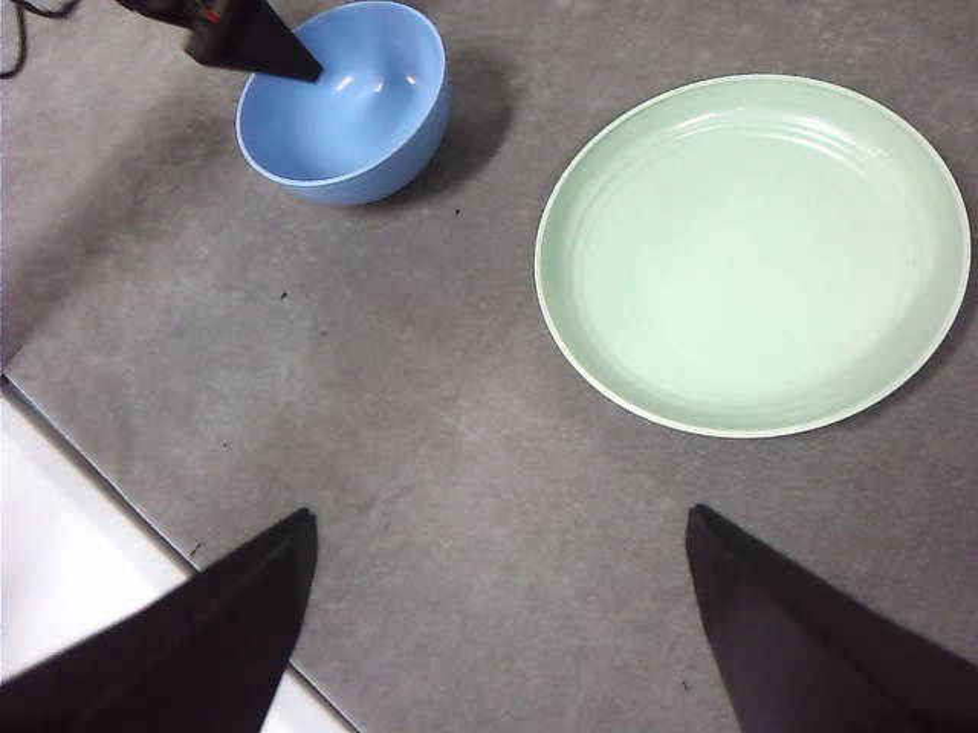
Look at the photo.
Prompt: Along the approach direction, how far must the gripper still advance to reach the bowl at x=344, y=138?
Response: around 0.381 meters

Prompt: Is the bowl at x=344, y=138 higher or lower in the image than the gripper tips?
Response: higher

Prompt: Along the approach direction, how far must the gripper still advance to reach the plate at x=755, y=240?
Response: around 0.252 meters

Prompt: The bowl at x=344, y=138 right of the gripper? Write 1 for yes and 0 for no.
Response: 0

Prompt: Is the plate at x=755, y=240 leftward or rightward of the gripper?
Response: right

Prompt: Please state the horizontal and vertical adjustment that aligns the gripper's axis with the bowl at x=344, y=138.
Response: left 0.105 meters; up 0.046 meters

